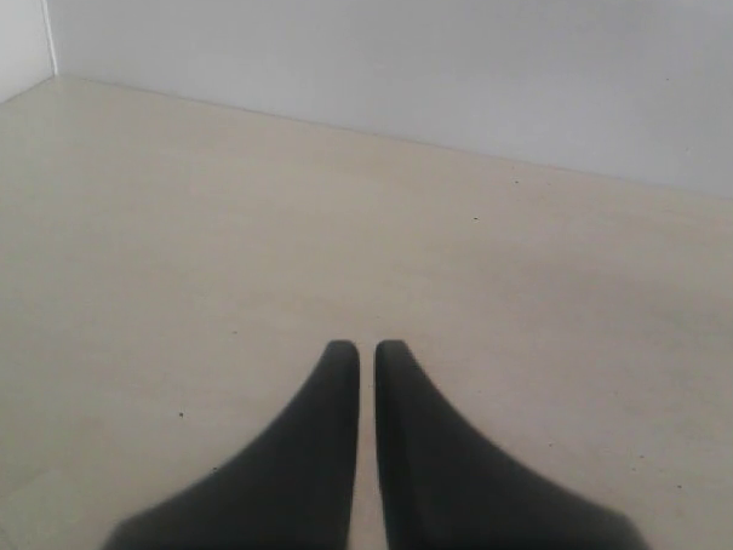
**Using depth, how far is the spot at (650, 178) from the spot at (664, 488) (centimeters)? Roughly is fine.**
about 37 cm

**What is the depth value of the spot at (525, 331) (centimeters)? Roughly is fine.**
about 44 cm

**Estimate how far from the lens the spot at (381, 264) is. In centimeters, please. Roughly is fine.**
about 48 cm

